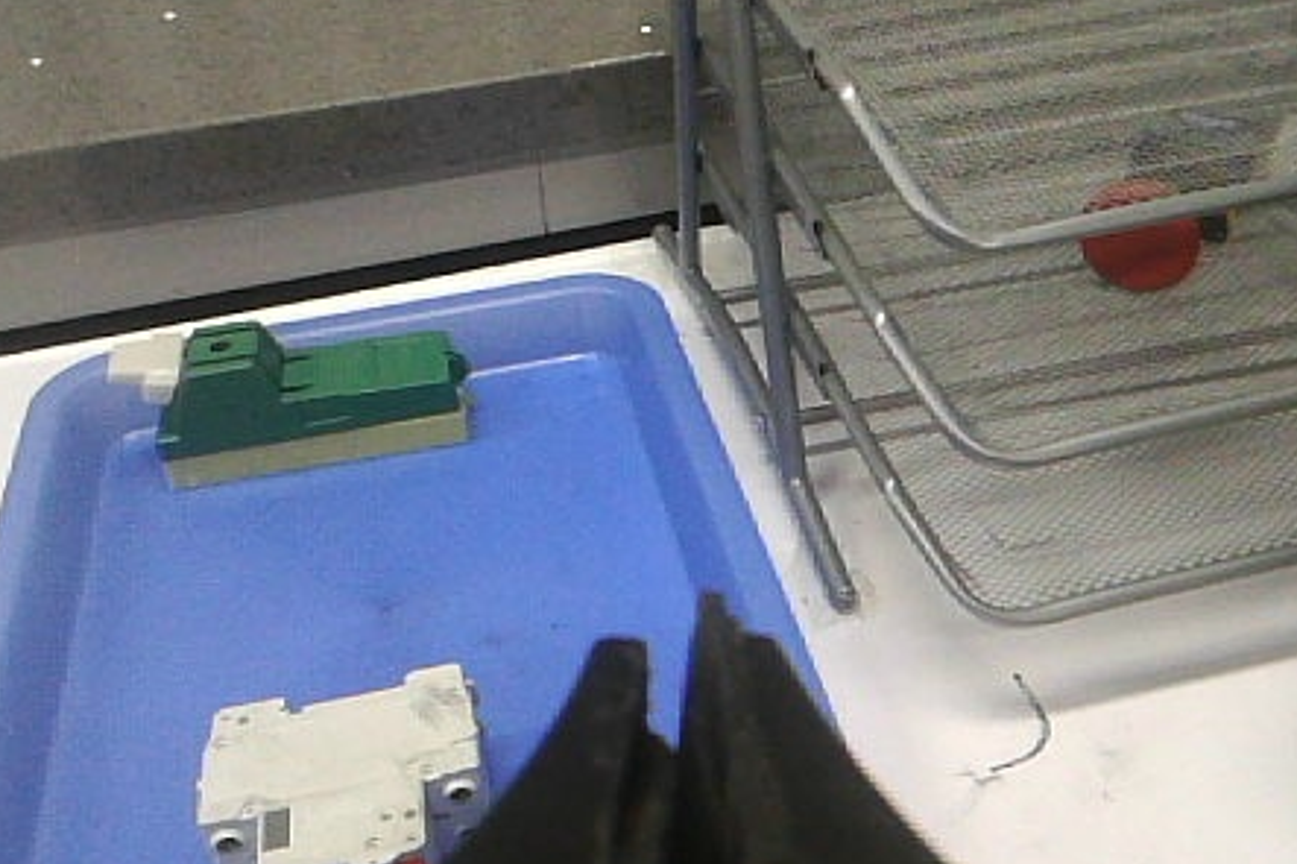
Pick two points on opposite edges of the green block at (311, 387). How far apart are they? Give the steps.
Real size ≈ 11.6 cm
Opposite edges: (164, 412), (465, 362)
Size in pixels = √((465 - 164)² + (412 - 362)²) = 305 px
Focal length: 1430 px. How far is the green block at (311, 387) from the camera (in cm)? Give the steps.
Depth = focal length · real size / size in pixels = 1430 · 11.6 / 305 = 54.4 cm
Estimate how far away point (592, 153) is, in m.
0.696
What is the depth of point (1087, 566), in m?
0.492
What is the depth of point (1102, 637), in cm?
47.5
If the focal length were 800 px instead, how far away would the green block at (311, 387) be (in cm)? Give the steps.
Depth = focal length · real size / size in pixels = 800 · 11.6 / 305 = 30.4 cm
